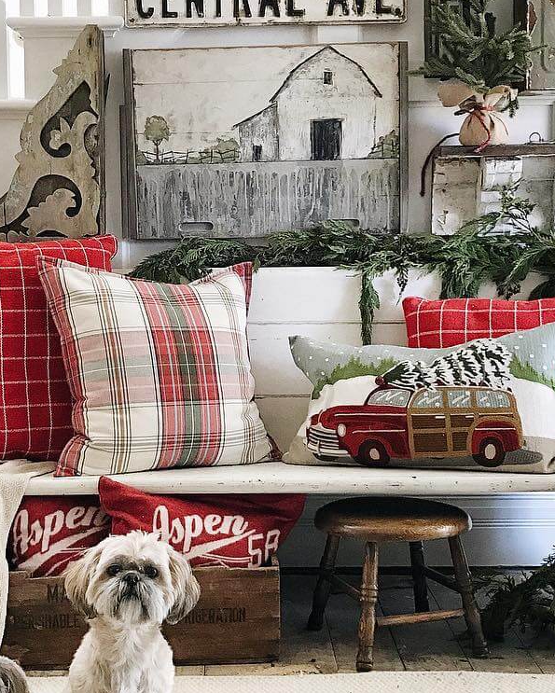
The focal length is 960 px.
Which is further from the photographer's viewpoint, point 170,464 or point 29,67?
point 29,67

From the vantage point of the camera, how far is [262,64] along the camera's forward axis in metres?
2.76

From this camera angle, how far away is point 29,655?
223cm

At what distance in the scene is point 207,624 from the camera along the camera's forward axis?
2265 mm

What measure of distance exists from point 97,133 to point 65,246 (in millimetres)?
367

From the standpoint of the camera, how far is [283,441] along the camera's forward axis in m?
2.72

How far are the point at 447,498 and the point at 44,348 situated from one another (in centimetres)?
119

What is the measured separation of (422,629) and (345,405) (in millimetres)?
641

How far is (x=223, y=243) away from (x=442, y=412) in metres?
0.83

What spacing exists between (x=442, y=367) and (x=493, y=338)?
8.5 inches

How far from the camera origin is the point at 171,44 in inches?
110

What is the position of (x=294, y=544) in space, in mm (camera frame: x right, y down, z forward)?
(47, 593, 2975)

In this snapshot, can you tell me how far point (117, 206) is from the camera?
112 inches

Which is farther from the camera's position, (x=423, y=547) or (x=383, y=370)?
(x=423, y=547)

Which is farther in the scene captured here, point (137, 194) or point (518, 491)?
point (137, 194)

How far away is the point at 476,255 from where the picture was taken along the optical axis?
2.73m

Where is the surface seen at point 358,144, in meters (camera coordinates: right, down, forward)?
(0.24, -0.60, 2.80)

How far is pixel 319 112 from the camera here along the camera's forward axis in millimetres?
2782

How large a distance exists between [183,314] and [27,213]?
64cm

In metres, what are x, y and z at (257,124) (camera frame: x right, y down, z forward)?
(-0.06, -0.65, 2.77)

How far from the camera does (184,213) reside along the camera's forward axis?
279 centimetres
